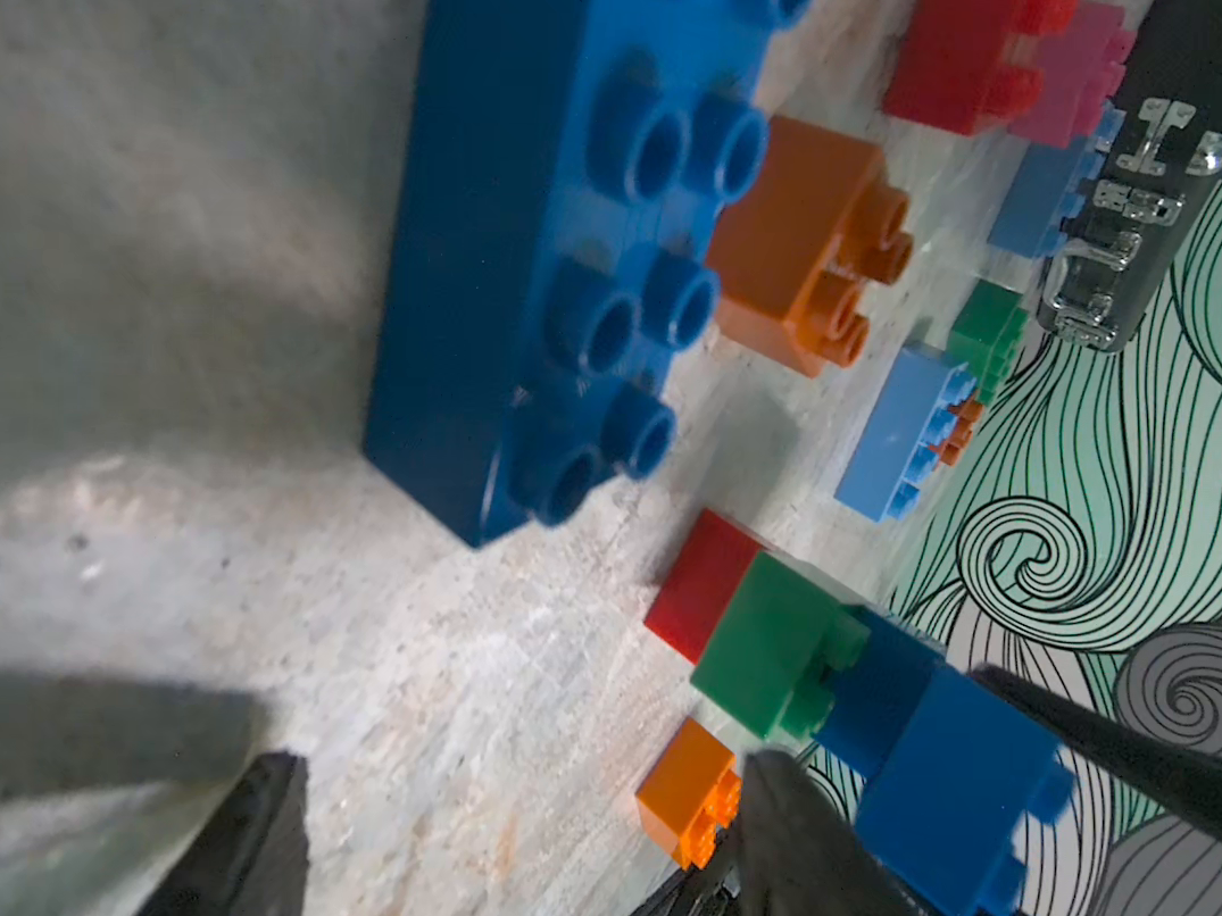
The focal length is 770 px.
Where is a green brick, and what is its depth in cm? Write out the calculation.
Location: (790, 636)
Endpoints: (743, 725), (822, 577)
Size in pixels = √((822 − 743)² + (725 − 577)²) = 168 px
Real size ≈ 3.4 cm
Distance from the camera = focal length × real size ÷ size in pixels = 770 × 3.4 ÷ 168 = 15.6 cm
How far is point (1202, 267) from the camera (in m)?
0.705
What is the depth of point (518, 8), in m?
0.064
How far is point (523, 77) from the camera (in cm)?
6.5
